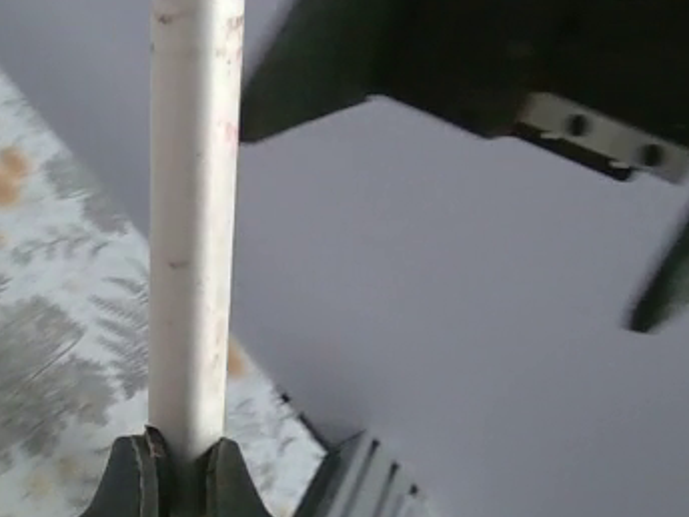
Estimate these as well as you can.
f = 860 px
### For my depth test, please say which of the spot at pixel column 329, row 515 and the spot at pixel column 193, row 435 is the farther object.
The spot at pixel column 329, row 515

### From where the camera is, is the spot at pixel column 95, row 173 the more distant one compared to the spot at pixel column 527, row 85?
Yes

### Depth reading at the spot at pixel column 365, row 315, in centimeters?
81 centimeters

